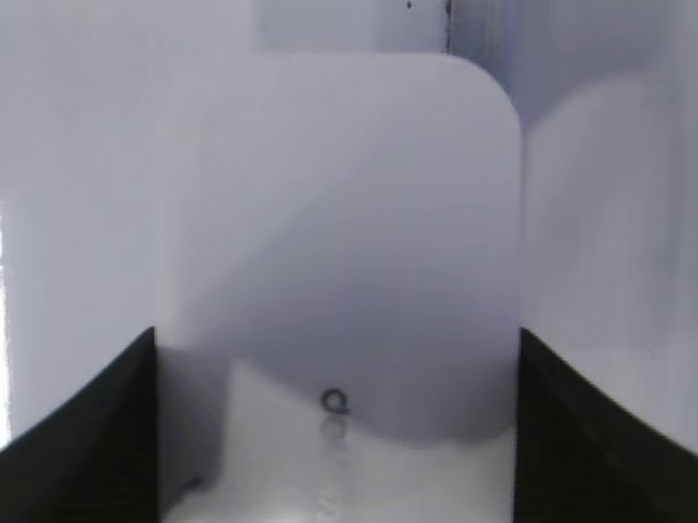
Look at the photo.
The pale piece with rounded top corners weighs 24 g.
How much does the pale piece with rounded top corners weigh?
It weighs 24 g.
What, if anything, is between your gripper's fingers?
A pale grey, smooth-looking piece with rounded top corners appears to be between the fingers.
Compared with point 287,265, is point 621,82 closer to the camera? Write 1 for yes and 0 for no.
0
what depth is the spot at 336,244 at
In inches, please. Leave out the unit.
4.1
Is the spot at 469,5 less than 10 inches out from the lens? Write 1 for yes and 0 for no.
1
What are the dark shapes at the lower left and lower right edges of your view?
Your gripper's fingers
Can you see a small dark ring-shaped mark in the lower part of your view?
Yes, there is one.
